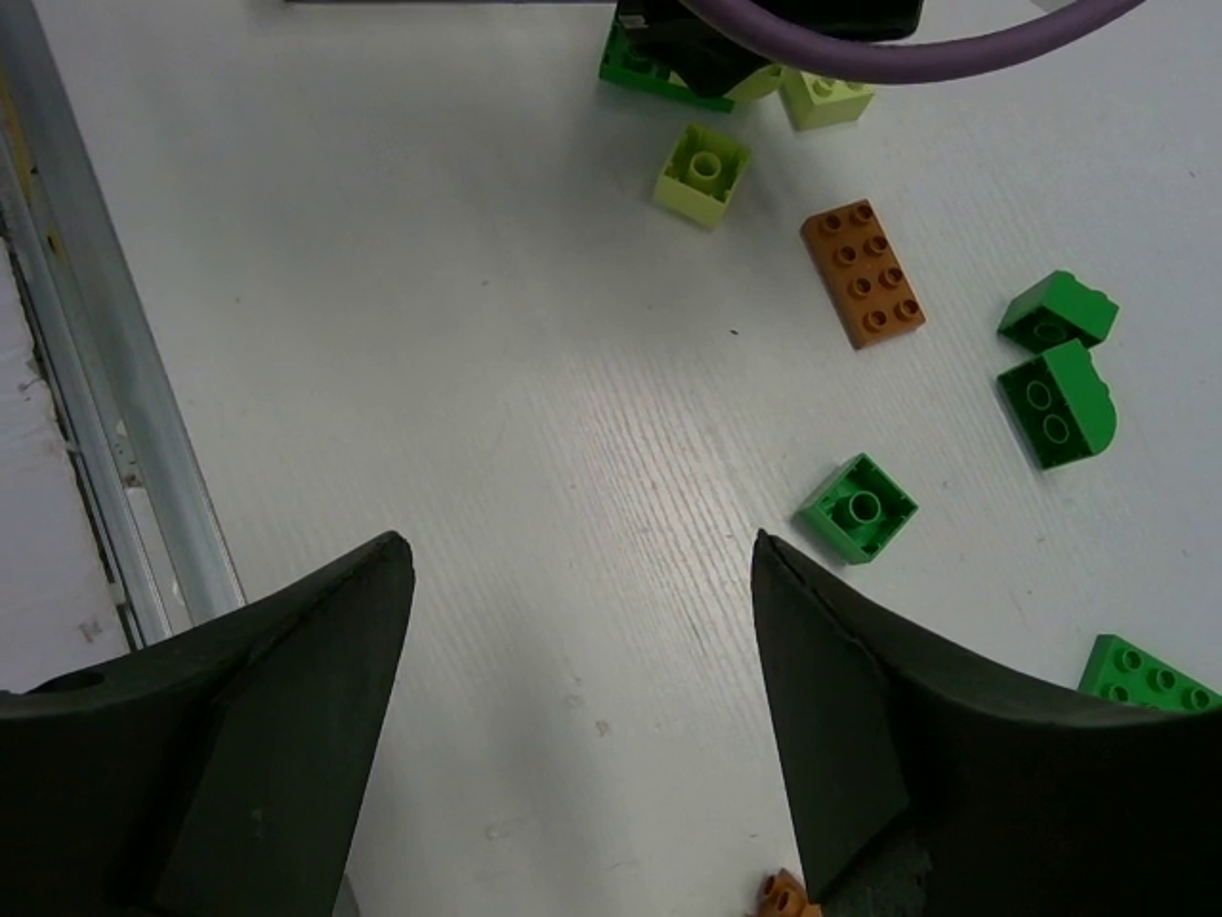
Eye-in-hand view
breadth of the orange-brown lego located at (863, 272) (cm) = 3.4
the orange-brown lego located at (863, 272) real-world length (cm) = 6.2
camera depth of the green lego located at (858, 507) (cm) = 30.6
